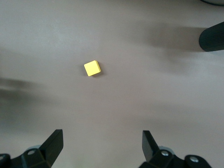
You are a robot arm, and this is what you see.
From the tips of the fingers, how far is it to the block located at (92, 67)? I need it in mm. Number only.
391
